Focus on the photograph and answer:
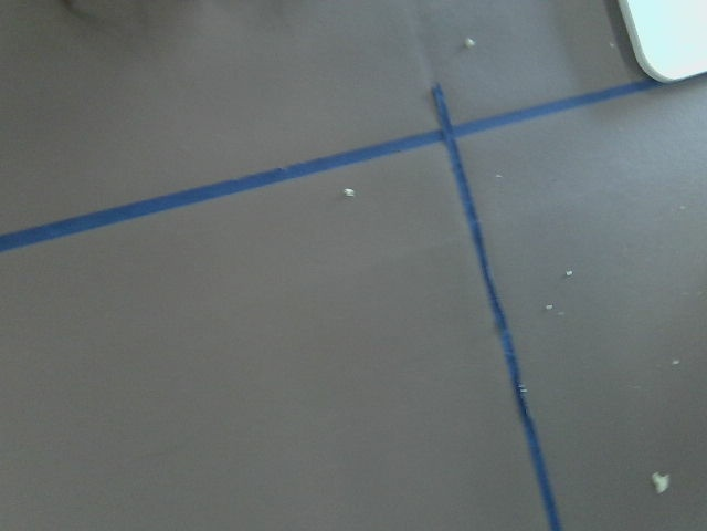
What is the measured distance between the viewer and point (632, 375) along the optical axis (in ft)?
1.451

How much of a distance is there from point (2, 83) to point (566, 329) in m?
0.435

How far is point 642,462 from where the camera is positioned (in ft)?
1.442

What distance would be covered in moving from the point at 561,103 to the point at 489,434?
0.281m

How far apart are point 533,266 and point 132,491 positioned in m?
0.331

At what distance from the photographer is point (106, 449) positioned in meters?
0.312

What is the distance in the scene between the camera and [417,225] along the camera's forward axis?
387 millimetres

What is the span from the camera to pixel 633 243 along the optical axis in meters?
0.453

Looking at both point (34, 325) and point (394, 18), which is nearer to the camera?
point (34, 325)

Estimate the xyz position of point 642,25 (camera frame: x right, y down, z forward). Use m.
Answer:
(0.266, -0.224, 0.472)

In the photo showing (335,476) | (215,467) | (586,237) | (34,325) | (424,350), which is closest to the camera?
(34,325)

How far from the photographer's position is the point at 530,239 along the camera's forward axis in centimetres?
41.9

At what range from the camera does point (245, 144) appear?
35.2 cm

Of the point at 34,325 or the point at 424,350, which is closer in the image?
the point at 34,325

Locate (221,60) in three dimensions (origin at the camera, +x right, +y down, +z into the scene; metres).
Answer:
(-0.090, -0.142, 0.351)

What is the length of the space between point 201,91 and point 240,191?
0.072m

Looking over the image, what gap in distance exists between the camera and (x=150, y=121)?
0.334m

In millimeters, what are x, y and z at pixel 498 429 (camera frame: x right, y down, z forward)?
(112, 124, 397)

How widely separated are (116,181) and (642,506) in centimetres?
48.6

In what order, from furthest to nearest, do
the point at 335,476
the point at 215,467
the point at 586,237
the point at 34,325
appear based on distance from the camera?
the point at 586,237 > the point at 335,476 > the point at 215,467 > the point at 34,325

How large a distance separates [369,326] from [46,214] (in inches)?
8.63

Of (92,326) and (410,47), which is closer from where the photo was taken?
(92,326)

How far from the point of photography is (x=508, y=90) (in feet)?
1.384
